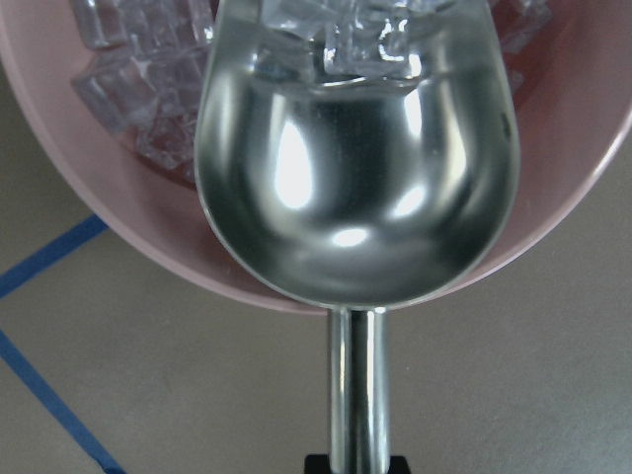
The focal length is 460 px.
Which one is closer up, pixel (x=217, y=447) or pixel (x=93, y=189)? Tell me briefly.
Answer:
Pixel (x=93, y=189), by the look of it.
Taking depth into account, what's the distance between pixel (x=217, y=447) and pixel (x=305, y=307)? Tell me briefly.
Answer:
Best guess: 16.3 centimeters.
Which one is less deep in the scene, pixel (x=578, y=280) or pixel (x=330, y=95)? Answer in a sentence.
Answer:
Pixel (x=330, y=95) is the nearer one.
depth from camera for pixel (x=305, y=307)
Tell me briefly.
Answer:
About 14.9 centimeters from the camera.
